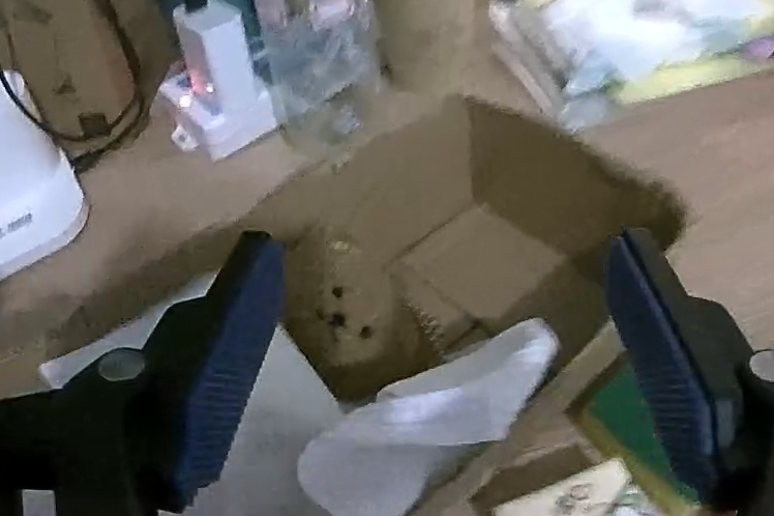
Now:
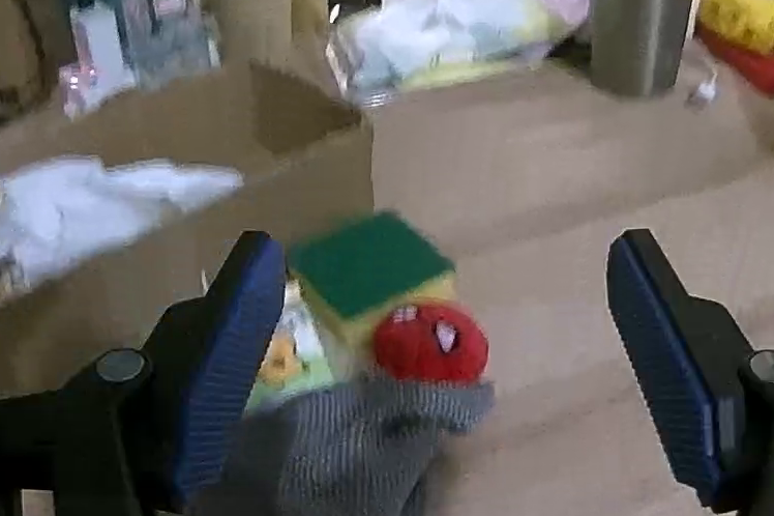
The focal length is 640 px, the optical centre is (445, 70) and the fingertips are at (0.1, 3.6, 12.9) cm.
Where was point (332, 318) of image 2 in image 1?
[668, 495]
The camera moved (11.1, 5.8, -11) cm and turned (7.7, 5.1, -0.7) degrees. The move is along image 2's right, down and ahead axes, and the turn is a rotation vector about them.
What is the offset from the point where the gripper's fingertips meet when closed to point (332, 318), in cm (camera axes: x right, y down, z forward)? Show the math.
Same point in image 1: (668, 495)
Lens distortion: too large to triangulate
Depth by eye ≈ 27.3 cm
Right of the camera ≈ -5.1 cm
Down from the camera ≈ 11.3 cm
Offset = (right, down, depth) - fingertips = (-5.1, 11.3, 27.3) - (0.1, 3.6, 12.9) = (-5.2, 7.7, 14.4) cm
Between the fingers? no
